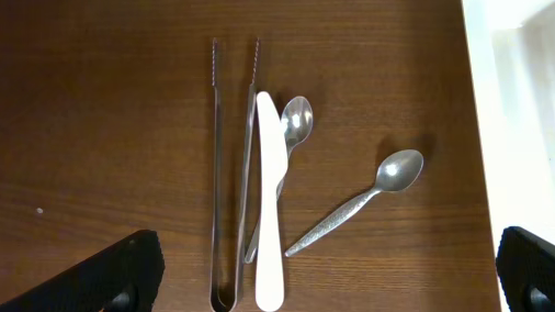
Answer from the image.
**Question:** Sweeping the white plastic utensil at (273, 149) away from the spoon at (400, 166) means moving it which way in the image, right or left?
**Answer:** left

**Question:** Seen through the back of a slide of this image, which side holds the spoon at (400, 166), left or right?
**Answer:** left

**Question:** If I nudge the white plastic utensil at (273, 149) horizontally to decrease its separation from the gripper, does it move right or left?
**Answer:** right

